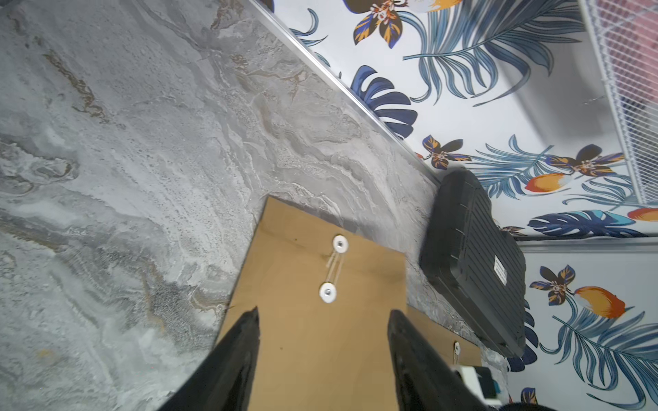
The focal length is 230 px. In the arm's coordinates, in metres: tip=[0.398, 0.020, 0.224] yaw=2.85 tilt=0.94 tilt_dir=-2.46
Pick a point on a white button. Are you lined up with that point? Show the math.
White button: pixel (327, 288)
Spot straight below the gripper: (210, 285)
Error right in the picture ~ 0.150 m
Error up in the picture ~ -0.012 m
Picture right, in the arm's axes = (cos(yaw), sin(yaw)) = (cos(2.85), sin(2.85)) = (-0.958, 0.287)
Picture up, in the arm's axes = (-sin(yaw), cos(yaw)) = (-0.287, -0.958)
Move = error right * picture right + error up * picture up = 0.150 * (-0.958, 0.287) + (-0.012) * (-0.287, -0.958) = (-0.140, 0.055) m
New position = tip + move = (0.398, 0.020) + (-0.140, 0.055) = (0.258, 0.075) m
Distance to move = sqrt((-0.140)**2 + 0.055**2) = 0.150 m
Lined up (within 0.02 m)? 0.150 >= 0.02, so no
